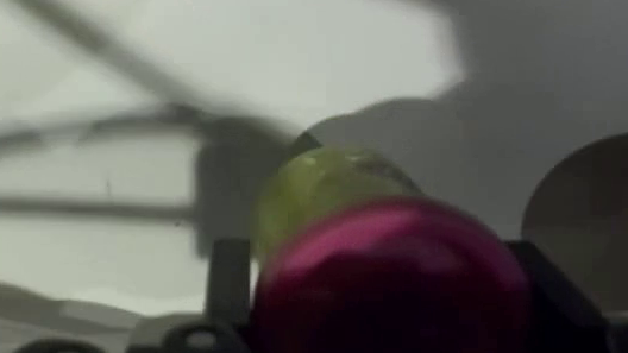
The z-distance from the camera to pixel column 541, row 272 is 15.4 centimetres.
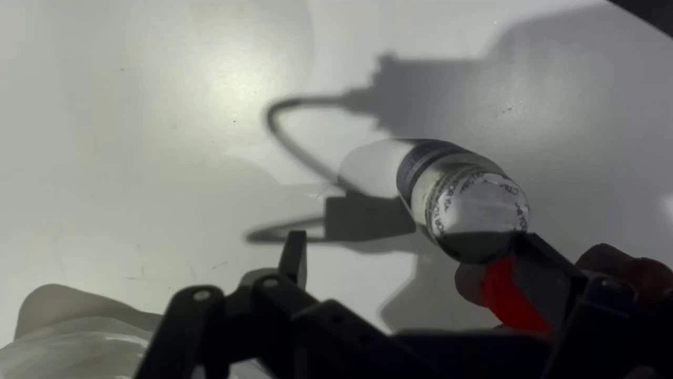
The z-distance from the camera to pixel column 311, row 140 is 23.2 centimetres.
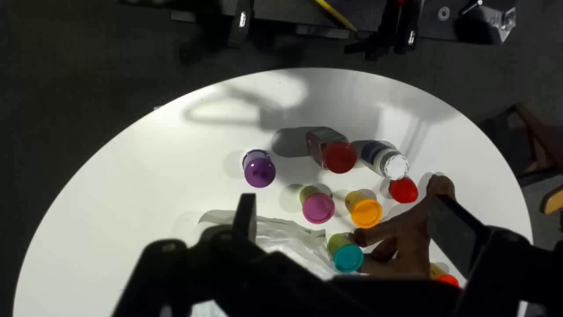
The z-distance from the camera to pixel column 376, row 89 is 51.2 centimetres.
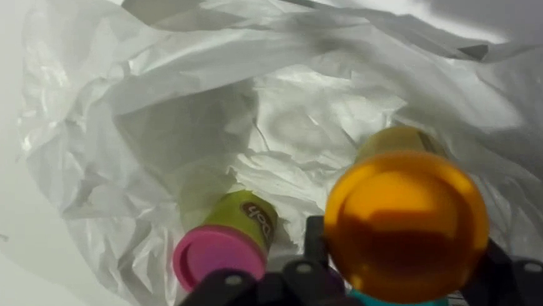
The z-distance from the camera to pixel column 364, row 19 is 22.0 centimetres.
